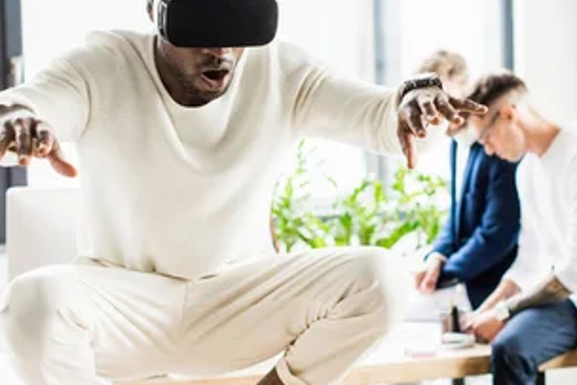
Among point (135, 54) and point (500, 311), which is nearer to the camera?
point (135, 54)

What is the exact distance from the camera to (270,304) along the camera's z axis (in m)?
2.79

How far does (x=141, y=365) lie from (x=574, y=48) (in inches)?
141

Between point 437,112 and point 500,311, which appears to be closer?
point 437,112

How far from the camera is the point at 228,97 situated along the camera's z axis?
2796mm

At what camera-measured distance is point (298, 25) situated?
19.2 ft

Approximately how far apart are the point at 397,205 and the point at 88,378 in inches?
127

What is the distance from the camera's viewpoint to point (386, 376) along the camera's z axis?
381 centimetres

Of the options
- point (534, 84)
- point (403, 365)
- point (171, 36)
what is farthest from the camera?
point (534, 84)

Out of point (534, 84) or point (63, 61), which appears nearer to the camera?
point (63, 61)

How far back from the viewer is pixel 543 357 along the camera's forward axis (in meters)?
4.17

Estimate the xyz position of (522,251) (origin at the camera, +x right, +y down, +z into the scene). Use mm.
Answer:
(738, 185, 4577)

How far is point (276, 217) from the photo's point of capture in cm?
552

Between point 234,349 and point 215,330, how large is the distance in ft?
0.19

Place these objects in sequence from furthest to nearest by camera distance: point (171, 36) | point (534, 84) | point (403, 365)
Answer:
point (534, 84)
point (403, 365)
point (171, 36)

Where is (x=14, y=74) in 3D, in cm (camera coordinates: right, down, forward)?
(-102, -44, 546)

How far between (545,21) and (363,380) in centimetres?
258

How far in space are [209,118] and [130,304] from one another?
380 mm

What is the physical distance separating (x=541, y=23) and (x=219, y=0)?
3.61 m

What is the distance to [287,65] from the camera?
113 inches

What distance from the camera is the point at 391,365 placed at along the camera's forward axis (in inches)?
150

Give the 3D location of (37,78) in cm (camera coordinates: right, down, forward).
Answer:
(-45, -21, 265)

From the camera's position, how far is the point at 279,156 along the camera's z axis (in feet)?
9.42
